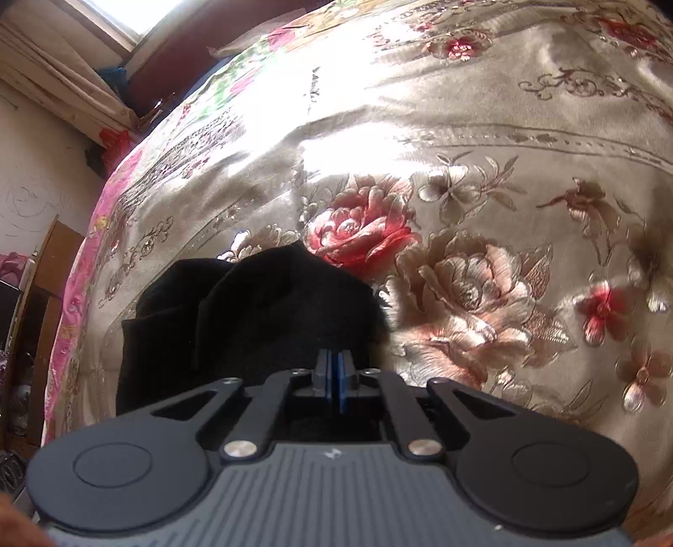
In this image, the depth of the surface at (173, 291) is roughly 8 in.
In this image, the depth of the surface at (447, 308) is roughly 7 in.
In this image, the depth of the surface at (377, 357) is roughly 7 in.
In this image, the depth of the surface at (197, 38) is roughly 49 in.
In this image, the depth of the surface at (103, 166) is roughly 67 in.
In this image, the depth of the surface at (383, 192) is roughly 9 in.
